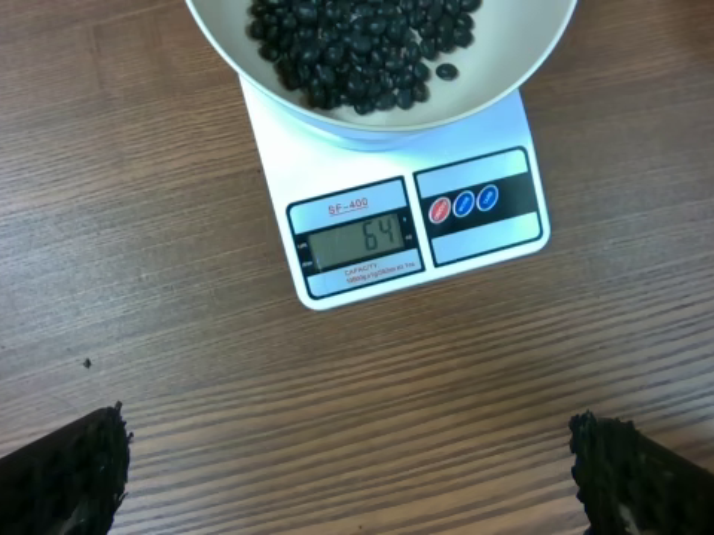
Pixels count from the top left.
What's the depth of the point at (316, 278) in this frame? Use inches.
10.6
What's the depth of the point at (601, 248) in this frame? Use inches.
11.8
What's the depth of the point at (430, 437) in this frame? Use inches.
11.5
